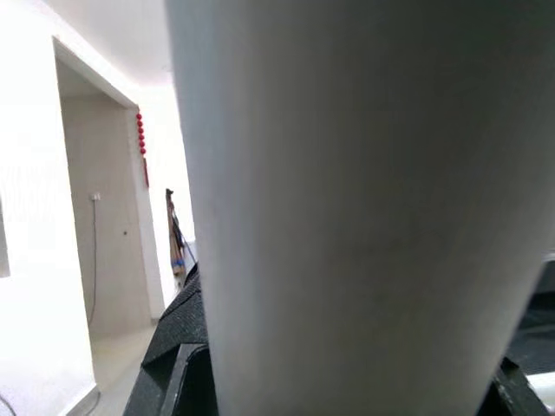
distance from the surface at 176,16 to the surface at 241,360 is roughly 55 millimetres
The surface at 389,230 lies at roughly 46 millimetres from the camera.
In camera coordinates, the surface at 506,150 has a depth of 43 millimetres.
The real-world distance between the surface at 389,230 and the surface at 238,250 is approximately 22 millimetres.
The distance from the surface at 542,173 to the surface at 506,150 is 7 millimetres.
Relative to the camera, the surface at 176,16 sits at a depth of 48 millimetres.
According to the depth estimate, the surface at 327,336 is 54 millimetres from the camera.
